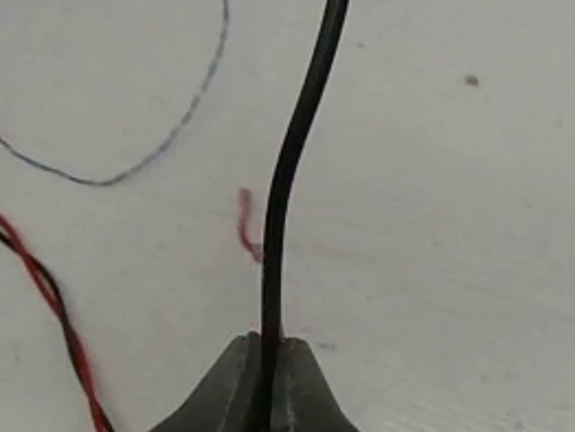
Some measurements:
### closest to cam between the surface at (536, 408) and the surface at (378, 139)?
The surface at (536, 408).

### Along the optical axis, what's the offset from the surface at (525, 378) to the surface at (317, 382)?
-22.3 cm.

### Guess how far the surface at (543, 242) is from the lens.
36.4 cm.

